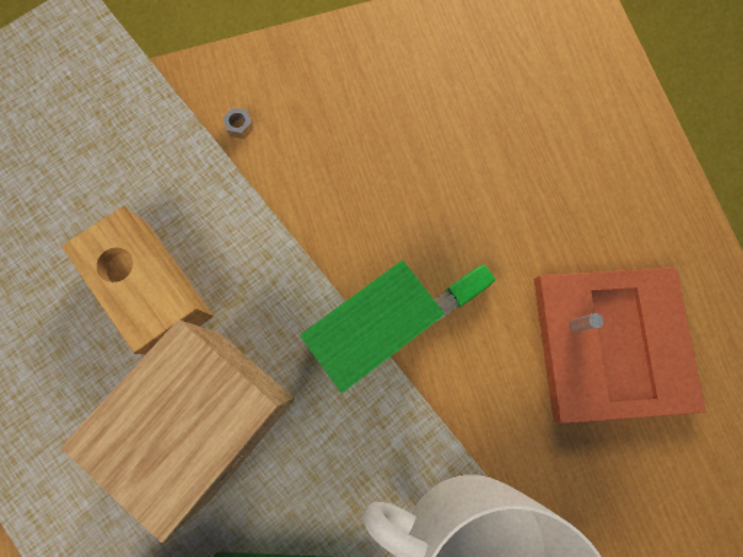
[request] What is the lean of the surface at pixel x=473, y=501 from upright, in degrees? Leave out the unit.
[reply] 1
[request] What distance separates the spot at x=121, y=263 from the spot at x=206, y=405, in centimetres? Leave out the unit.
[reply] 11
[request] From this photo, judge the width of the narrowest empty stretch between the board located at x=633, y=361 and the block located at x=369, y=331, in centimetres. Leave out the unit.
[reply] 7
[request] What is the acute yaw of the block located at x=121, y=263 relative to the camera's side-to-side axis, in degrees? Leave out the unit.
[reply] 52
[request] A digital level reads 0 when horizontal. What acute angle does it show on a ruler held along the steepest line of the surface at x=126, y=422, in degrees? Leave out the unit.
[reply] 0
